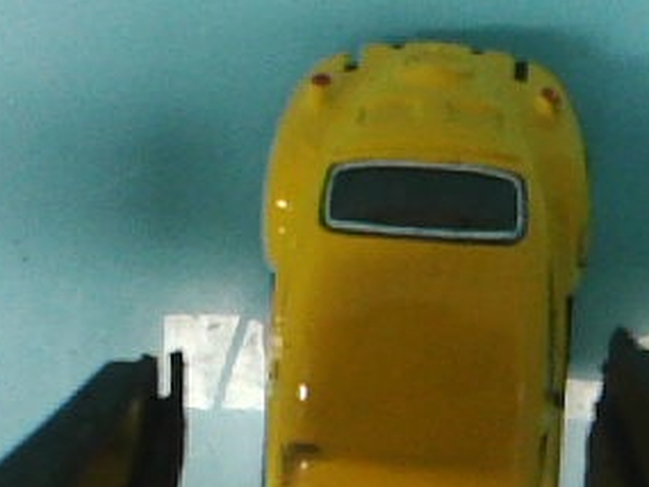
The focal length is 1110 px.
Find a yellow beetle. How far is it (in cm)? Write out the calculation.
Pixel: (426, 208)
Edges: (270, 388), (561, 408)
Apparent span = √((561 − 270)² + (408 − 388)²) = 292 px
Real span ≈ 3.8 cm
Distance from the camera = focal length × real span / apparent span = 1110 × 3.8 / 292 = 14.4 cm
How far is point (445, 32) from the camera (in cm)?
17.6
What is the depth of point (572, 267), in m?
0.156
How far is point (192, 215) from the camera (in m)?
0.182
